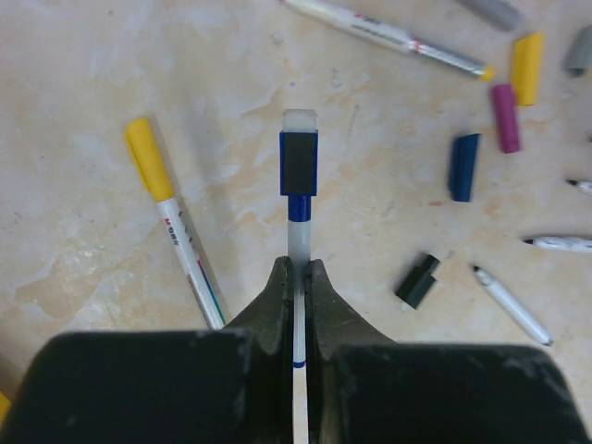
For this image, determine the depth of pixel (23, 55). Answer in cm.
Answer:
About 17.2 cm.
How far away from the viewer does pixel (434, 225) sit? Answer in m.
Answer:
About 0.228 m.
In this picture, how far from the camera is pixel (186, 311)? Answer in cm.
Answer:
About 20.5 cm.
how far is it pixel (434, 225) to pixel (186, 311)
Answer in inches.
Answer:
About 6.3 in.
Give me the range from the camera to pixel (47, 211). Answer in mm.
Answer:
About 184 mm.
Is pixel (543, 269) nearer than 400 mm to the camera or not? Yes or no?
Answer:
Yes.
